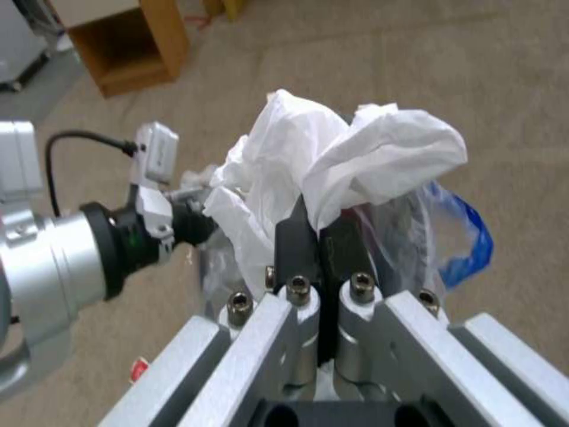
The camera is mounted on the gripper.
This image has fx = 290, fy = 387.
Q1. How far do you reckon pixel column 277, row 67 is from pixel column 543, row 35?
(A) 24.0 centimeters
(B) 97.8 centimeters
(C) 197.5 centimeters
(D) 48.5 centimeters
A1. B

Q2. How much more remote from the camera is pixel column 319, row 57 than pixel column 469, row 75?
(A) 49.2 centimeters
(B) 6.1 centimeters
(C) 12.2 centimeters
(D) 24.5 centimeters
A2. D

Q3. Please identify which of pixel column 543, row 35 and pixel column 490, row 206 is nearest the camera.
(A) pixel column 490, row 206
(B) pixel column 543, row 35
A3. A

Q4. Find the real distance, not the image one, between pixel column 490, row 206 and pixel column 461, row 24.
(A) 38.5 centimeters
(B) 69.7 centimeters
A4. B

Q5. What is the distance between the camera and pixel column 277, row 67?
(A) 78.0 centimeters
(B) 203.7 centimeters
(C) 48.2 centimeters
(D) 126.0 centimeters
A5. D

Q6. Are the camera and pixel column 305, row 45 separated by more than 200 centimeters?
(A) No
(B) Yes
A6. A

